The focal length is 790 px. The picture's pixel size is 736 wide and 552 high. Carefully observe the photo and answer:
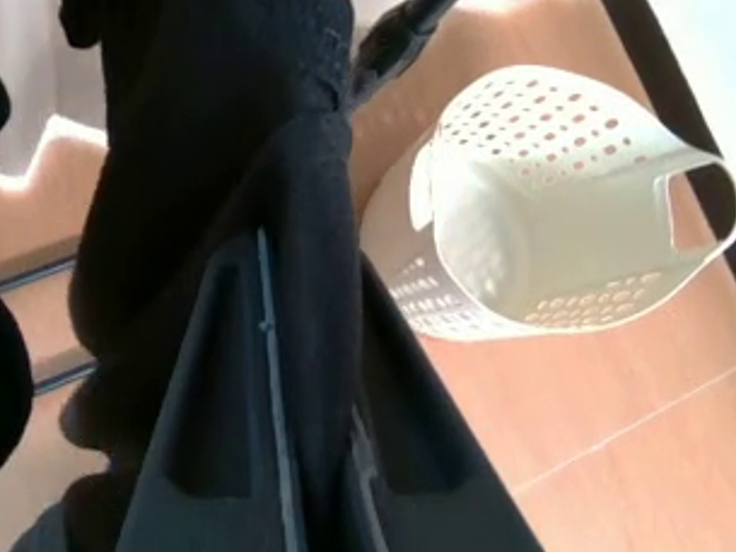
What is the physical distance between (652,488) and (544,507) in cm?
23.1

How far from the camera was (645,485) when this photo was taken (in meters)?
1.504

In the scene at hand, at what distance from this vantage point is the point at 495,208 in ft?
4.688

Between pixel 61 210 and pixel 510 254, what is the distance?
2.522ft

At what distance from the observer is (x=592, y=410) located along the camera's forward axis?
150.2cm

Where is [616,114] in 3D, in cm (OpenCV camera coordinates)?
(35.6, -23.8, 122.9)

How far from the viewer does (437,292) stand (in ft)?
3.651

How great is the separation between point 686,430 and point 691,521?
0.166 metres

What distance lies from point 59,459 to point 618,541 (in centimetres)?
98.5

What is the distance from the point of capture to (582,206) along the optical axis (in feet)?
4.432

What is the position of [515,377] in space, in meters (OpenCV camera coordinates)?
(0.254, 0.182, 1.456)

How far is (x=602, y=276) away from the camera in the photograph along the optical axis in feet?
4.194

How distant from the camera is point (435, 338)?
1400 millimetres

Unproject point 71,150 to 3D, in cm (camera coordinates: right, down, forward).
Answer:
(-49.2, -21.0, 123.3)

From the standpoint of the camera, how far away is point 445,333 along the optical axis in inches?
51.84

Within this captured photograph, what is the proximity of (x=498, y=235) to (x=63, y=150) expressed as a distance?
0.759m

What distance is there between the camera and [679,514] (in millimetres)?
1514
